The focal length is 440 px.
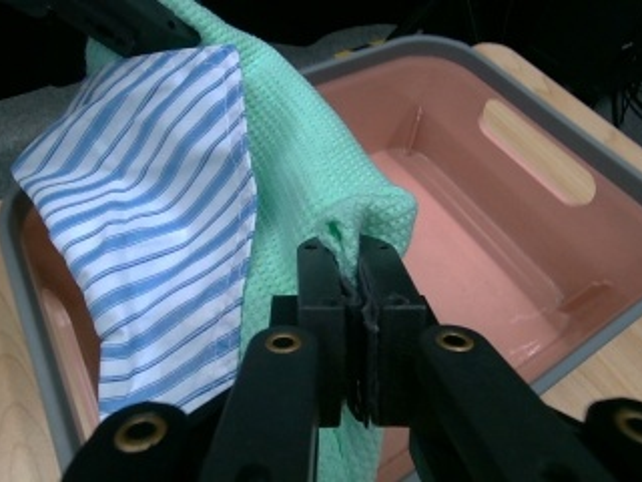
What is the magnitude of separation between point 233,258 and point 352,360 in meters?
0.04

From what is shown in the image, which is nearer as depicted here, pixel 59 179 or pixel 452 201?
pixel 59 179

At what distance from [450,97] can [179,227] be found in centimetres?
22.5

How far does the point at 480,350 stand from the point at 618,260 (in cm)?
21.1

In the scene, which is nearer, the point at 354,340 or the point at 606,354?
the point at 354,340

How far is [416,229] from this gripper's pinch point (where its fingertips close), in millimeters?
191

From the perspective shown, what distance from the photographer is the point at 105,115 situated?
137 millimetres

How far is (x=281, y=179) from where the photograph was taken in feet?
0.41

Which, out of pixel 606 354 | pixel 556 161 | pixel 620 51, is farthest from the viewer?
pixel 620 51

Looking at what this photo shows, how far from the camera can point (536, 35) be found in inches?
53.84

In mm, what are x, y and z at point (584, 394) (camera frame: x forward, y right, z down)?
(245, 146, 85)

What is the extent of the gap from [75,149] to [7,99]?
58.75 inches

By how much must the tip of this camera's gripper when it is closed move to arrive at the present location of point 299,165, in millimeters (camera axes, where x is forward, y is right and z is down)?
(7, -11, -27)

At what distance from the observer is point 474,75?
272 mm

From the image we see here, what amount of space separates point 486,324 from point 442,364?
21.3cm

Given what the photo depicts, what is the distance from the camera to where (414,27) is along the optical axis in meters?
1.32

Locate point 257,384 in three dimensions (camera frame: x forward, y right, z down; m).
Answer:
(0.060, -0.009, 0.020)

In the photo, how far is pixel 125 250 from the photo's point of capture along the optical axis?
12.4cm

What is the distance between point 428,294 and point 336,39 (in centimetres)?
148.7

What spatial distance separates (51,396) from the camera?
138mm

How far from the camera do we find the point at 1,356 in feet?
0.77

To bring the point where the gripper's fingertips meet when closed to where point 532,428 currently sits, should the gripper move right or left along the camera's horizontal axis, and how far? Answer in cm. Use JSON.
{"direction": "right", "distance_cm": 2.0}

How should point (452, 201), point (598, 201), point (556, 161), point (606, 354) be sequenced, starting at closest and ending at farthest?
point (598, 201)
point (606, 354)
point (452, 201)
point (556, 161)

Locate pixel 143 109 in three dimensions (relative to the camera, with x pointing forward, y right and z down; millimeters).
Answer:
(130, -54, -40)

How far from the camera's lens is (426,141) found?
1.063ft

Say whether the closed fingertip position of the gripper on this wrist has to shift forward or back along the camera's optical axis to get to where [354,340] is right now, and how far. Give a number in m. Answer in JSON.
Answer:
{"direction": "back", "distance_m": 0.027}
